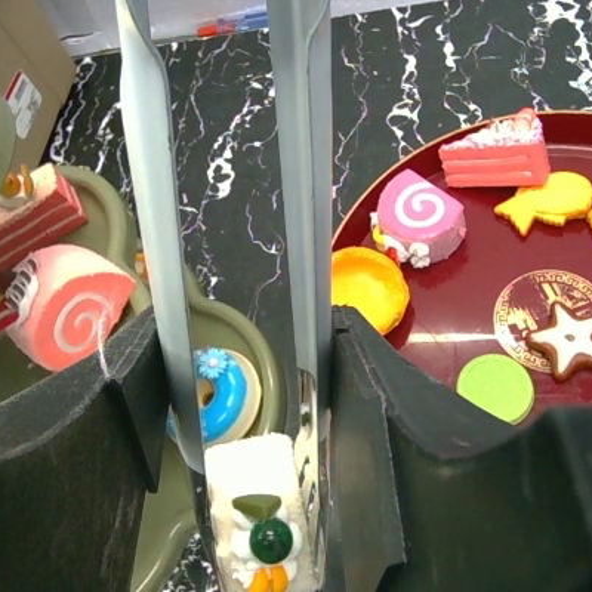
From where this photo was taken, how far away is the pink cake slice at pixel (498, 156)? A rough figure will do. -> 17 in
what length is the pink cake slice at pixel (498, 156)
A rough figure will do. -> 3 in
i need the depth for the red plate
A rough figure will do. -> 17 in
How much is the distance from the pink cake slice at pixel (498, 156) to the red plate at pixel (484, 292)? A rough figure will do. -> 4 in
